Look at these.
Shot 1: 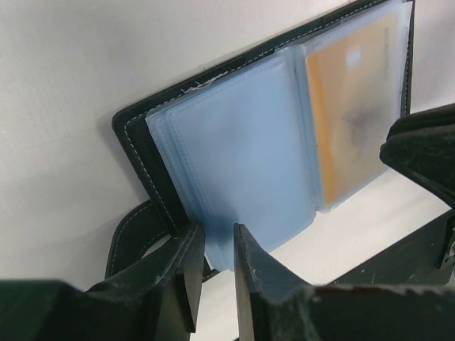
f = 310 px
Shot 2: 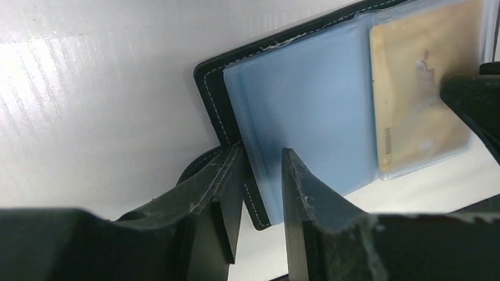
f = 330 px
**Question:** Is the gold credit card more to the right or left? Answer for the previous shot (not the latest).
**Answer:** right

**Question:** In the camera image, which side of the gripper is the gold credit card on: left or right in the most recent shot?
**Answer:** right

